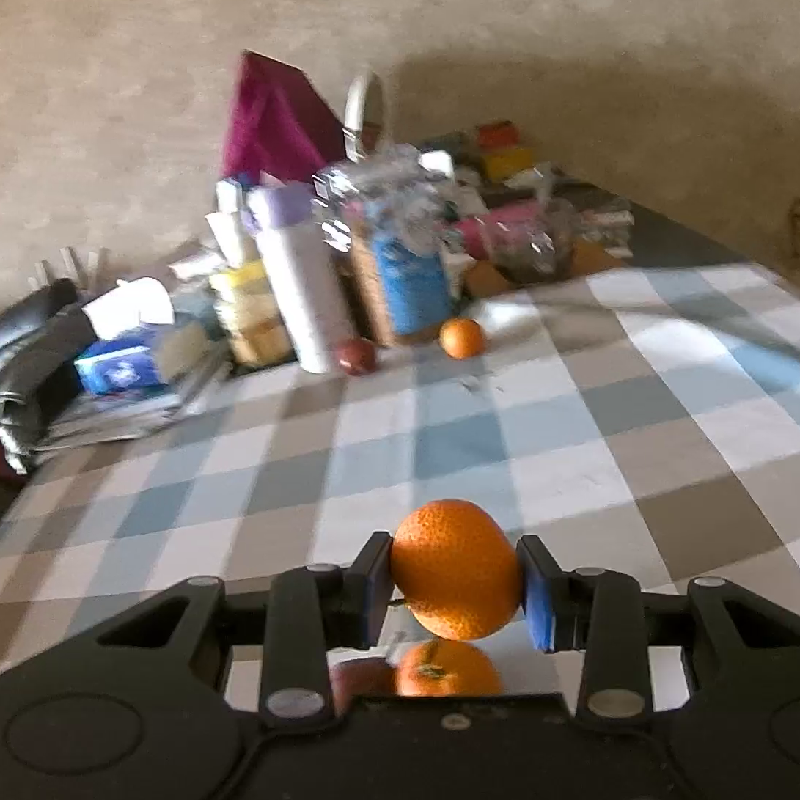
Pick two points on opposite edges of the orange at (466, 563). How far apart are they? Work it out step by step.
Actual span ≈ 2.8 cm
Edges: (406, 603), (505, 538)
Span in pixels = √((505 − 406)² + (603 − 538)²) = 118 px
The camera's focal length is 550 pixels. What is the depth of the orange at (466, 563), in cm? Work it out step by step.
Depth = focal length × actual span ÷ span in pixels = 550 × 2.8 ÷ 118 = 13.1 cm
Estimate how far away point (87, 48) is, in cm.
114.2
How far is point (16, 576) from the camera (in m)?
0.34
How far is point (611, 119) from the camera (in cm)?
141.6
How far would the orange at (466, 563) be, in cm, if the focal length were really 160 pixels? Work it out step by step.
Depth = focal length × actual span ÷ span in pixels = 160 × 2.8 ÷ 118 = 3.8 cm
